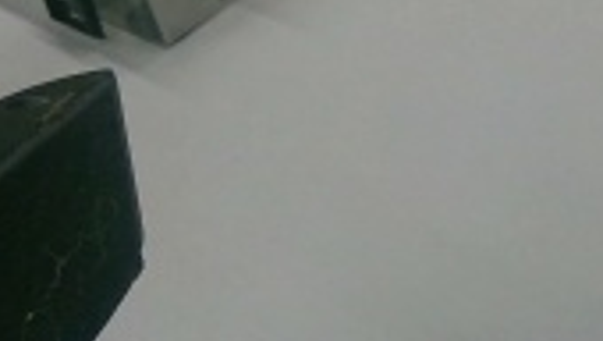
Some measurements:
- farther item, point (342, 111) vs point (193, 58): point (193, 58)
- farther item, point (491, 321) vs point (164, 207): point (164, 207)
- farther item, point (601, 317) vs point (548, 44): point (548, 44)
- spatial distance point (548, 44) to point (601, 317) (centimetres): 10.1
- Distance (point (164, 207), point (342, 111)) (centimetres): 5.8
- point (12, 172) distance from point (193, 58) (centimetres): 21.0
